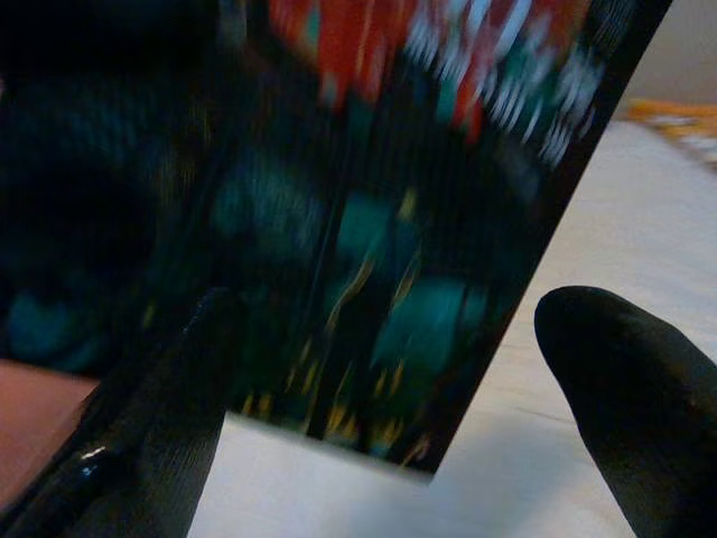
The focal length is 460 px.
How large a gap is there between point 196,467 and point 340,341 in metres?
0.066

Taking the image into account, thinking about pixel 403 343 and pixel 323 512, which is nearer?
pixel 403 343

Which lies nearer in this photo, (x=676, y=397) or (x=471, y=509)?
(x=676, y=397)

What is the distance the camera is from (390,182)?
0.115 meters

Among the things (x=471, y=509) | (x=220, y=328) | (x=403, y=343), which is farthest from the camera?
(x=471, y=509)

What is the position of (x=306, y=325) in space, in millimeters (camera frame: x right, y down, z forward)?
(-15, 17, 135)

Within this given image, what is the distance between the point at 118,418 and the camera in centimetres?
5.9

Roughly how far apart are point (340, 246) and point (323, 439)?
0.070 meters

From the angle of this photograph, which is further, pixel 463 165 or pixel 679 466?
pixel 463 165

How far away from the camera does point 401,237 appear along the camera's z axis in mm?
121

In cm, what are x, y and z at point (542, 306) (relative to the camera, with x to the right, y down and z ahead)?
(4.0, 0.9, 10.0)

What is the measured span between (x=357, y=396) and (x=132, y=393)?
9.1 centimetres

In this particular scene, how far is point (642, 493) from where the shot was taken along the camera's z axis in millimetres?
70

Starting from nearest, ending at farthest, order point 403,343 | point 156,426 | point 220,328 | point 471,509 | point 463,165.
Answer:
point 156,426 → point 220,328 → point 463,165 → point 403,343 → point 471,509

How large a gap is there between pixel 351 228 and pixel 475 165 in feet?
0.115

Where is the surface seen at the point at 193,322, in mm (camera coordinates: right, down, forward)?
(-28, 9, 78)

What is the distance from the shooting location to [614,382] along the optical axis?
0.075m

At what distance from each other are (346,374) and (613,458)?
8.0 centimetres

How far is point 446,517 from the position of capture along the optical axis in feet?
0.864

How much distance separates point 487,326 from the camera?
130mm

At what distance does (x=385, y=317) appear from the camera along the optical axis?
13.2 centimetres

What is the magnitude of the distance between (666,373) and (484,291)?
0.204ft

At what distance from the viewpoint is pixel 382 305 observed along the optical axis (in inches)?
5.14
